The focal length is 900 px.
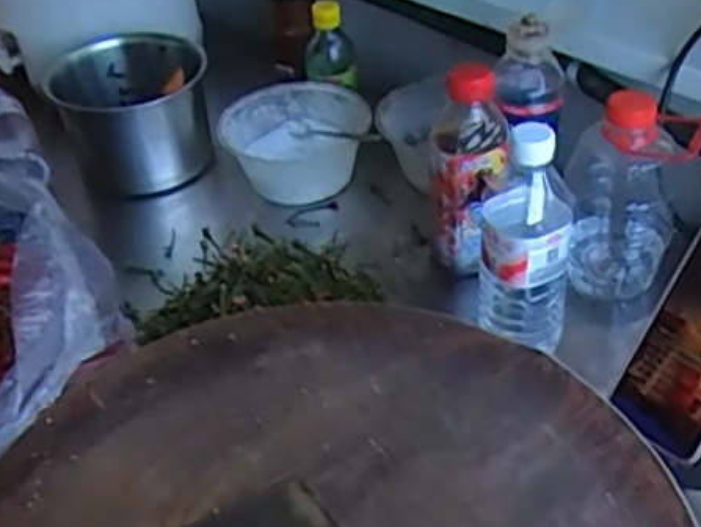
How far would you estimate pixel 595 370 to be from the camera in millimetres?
806

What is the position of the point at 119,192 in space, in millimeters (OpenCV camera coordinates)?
(-257, -80, 1013)

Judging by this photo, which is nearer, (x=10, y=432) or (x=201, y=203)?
(x=10, y=432)

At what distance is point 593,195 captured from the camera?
2.820 ft

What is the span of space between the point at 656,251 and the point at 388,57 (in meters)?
0.442

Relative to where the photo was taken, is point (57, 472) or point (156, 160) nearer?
point (57, 472)

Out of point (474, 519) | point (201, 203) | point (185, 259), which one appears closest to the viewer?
point (474, 519)

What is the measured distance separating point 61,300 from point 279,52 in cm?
62.5

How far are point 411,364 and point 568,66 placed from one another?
0.404 meters

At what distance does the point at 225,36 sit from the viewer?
126.2 centimetres

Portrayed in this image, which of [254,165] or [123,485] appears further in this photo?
[254,165]

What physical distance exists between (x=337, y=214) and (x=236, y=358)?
12.60 inches

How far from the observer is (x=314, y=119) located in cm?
108.2

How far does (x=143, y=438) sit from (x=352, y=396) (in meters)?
0.151

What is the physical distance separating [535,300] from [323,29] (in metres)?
0.478

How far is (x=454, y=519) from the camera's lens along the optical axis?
1.901ft

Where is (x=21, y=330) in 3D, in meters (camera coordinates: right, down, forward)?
(-0.237, 0.048, 0.659)

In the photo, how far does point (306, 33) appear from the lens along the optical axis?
1.111 m

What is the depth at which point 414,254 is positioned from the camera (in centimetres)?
93.7

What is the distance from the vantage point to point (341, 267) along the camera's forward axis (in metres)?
0.892

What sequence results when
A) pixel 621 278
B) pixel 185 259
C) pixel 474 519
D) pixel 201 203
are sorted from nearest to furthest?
1. pixel 474 519
2. pixel 621 278
3. pixel 185 259
4. pixel 201 203

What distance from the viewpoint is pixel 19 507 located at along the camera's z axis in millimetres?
595

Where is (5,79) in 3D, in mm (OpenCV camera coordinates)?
(-430, -230, 1135)
